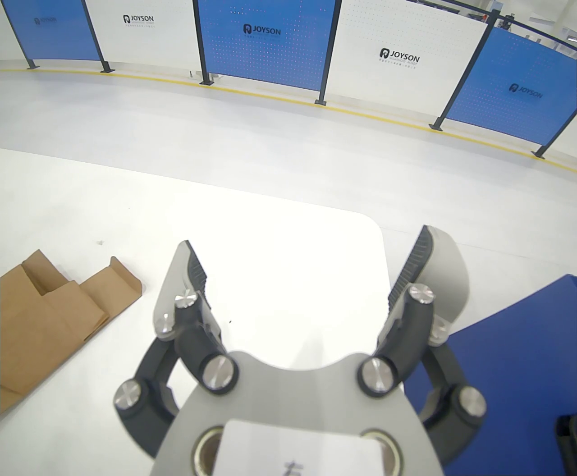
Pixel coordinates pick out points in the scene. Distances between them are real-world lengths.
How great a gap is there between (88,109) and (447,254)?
316.9 centimetres

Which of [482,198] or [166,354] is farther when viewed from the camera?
[482,198]

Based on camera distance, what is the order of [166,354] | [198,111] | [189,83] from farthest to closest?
[189,83] > [198,111] > [166,354]

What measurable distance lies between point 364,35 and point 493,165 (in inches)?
75.52

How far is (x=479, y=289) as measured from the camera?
46.43 inches

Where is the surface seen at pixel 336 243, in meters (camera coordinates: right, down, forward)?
(0.081, 0.029, 0.394)

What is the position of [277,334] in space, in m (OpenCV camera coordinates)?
(-0.020, 0.141, 0.281)

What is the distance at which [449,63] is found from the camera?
212.3cm

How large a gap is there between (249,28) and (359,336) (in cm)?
308.6

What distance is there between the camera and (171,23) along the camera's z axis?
227.3cm

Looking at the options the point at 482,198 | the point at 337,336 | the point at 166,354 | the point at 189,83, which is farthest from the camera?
the point at 189,83

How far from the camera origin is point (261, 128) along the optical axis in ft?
6.94

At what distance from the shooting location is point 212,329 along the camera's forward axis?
0.282 feet

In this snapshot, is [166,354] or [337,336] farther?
[337,336]

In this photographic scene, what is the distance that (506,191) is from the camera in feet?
6.18

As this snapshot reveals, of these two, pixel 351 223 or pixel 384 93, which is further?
pixel 384 93

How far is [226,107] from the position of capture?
7.660 ft

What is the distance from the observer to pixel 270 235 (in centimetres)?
38.6

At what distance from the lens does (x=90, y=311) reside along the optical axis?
25.9cm

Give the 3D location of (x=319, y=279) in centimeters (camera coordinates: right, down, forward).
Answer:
(4.3, 8.2, 34.2)

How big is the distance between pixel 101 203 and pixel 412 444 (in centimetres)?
52.5

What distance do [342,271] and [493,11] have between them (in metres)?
3.05

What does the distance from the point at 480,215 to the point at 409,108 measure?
5.282 feet
